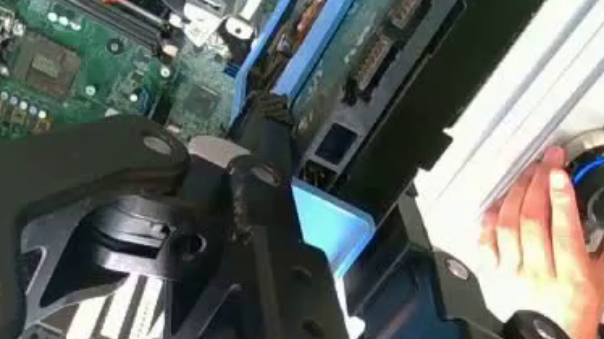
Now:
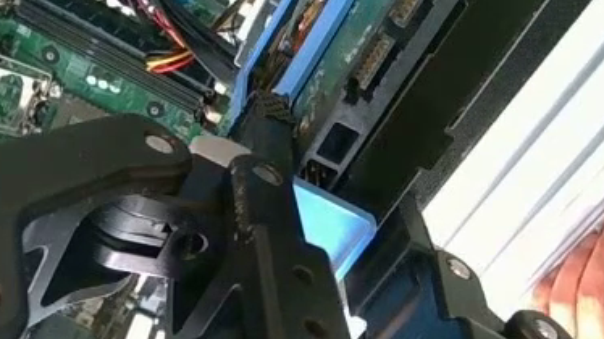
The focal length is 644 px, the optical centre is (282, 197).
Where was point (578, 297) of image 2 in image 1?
[522, 221]
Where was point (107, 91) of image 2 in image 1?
[68, 28]
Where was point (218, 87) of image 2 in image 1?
[173, 19]
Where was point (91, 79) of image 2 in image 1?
[52, 16]
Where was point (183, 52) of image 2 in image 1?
out of view
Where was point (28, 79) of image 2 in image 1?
out of view
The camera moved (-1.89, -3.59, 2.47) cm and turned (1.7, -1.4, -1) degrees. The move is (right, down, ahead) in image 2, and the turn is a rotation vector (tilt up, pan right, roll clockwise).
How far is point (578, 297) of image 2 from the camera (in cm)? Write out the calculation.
Same point in image 1: (522, 221)
Lens distortion: small
Without the rotation = (522, 221) rotated by (-1.7, 1.4, 1) degrees = (540, 245)
Shift in y = 245 - 297 = -52 px
Pixels from centre = 245 - 197 = 48 px
Depth = (focal length · move down - pixels from centre · move ahead) / shift = (644 · (-3.59) - 48 · 2.47) / (-52) = (-2311.96 - 118.56) / (-52) = -2430.52 / (-52) = 46.7 cm
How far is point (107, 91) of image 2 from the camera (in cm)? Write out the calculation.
Same point in image 1: (68, 28)
Lens distortion: small
Without the rotation = (68, 28) rotated by (-1.7, 1.4, 1) degrees = (90, 46)
Shift in y = 46 - 91 = -45 px
Pixels from centre = 46 - 197 = -151 px
Depth = (focal length · move down - pixels from centre · move ahead) / shift = (644 · (-3.59) - (-151) · 2.47) / (-45) = (-2311.96 - (-372.97)) / (-45) = -1938.99 / (-45) = 43.1 cm
